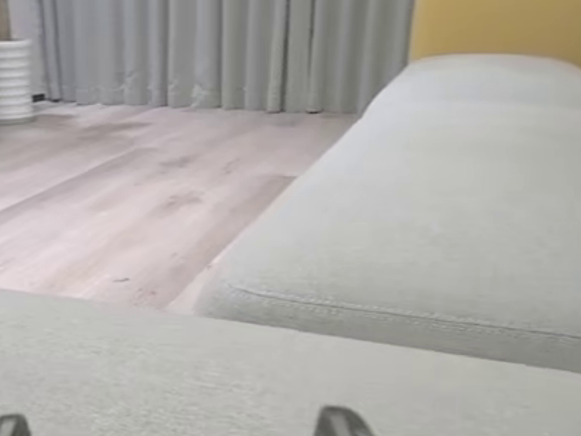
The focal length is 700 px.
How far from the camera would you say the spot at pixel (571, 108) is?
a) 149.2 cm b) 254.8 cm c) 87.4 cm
a
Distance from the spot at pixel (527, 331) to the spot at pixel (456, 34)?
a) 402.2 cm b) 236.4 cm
b
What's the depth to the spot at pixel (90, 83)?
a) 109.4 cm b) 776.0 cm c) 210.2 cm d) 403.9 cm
d
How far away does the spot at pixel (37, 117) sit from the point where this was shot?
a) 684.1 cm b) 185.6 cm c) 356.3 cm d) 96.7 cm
c
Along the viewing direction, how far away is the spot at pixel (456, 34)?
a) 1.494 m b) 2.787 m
b
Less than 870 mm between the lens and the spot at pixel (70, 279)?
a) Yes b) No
b
